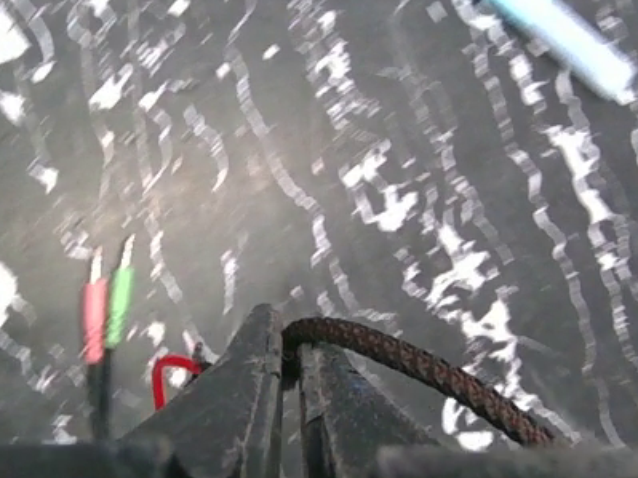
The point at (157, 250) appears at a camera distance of 31.4 centimeters.
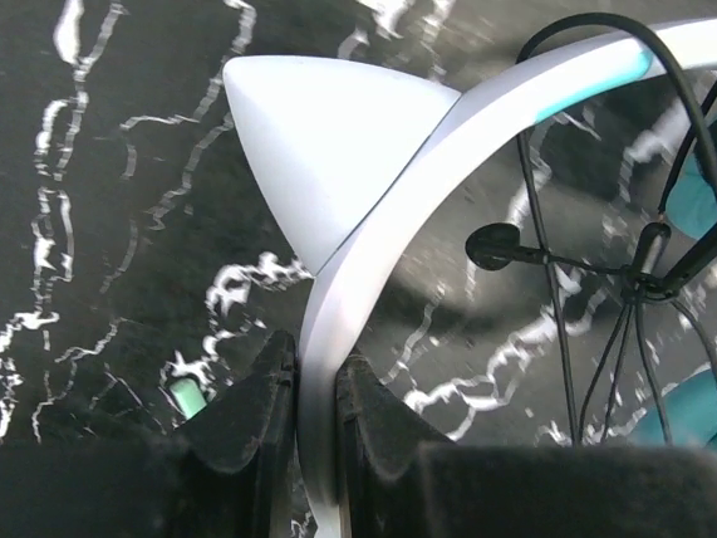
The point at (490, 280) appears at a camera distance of 24.6 centimeters.
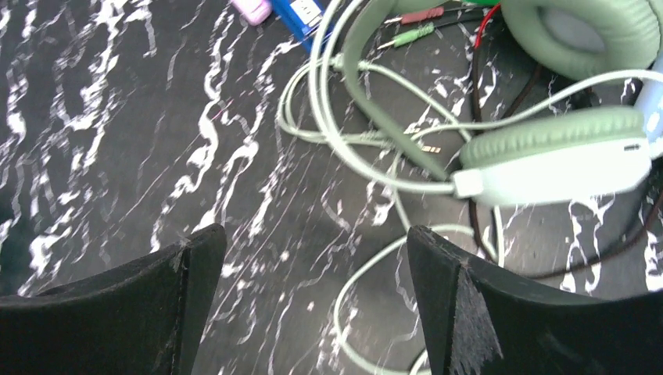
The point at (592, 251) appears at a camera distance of 25.8 centimeters.
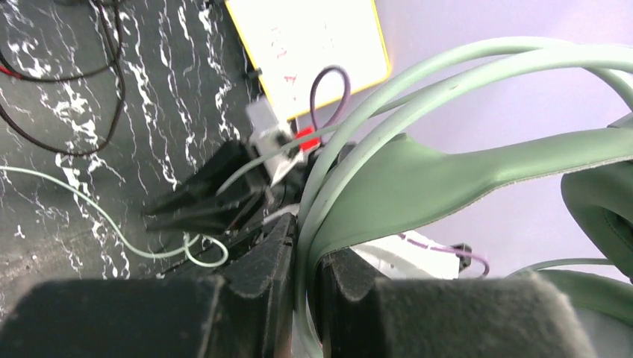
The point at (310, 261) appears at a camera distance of 10.5 centimeters.
